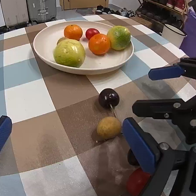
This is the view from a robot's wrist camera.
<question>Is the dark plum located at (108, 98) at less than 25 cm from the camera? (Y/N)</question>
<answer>Y</answer>
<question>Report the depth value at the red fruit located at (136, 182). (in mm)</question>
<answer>103 mm</answer>
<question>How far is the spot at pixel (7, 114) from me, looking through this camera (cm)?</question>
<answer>14.7 cm</answer>
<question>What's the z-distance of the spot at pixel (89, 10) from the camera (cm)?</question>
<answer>182.3 cm</answer>
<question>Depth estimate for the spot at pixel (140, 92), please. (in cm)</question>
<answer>20.7 cm</answer>
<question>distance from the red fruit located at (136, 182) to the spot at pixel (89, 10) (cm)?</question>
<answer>226.9 cm</answer>
